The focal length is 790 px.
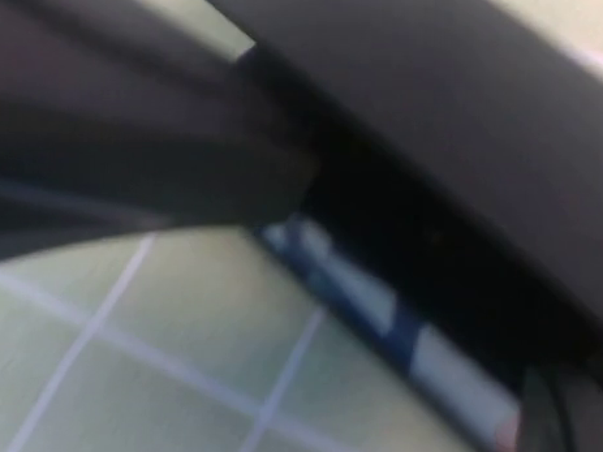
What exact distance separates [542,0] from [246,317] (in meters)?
0.120

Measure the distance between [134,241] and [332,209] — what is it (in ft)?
0.189

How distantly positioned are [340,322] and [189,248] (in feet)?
0.146

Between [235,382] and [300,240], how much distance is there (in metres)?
0.037

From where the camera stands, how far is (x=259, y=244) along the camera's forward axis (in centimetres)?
20.1

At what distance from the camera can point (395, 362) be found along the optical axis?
0.178m

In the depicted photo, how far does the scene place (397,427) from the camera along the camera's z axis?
178mm

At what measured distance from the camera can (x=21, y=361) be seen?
193 mm

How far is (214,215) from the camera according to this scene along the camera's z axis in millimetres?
143

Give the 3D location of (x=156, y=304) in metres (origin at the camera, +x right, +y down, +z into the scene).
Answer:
(-0.036, 0.020, 0.196)

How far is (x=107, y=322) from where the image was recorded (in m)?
0.195

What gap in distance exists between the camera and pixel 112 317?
0.196 m

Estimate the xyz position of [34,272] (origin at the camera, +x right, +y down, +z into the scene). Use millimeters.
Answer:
(-69, 12, 204)

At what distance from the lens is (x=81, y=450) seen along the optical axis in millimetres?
179

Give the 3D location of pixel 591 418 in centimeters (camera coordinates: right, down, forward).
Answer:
(3.4, 2.3, 9.4)

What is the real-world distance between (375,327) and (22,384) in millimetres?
87

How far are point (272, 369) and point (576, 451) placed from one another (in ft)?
0.343

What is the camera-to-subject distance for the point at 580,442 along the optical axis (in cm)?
8.9
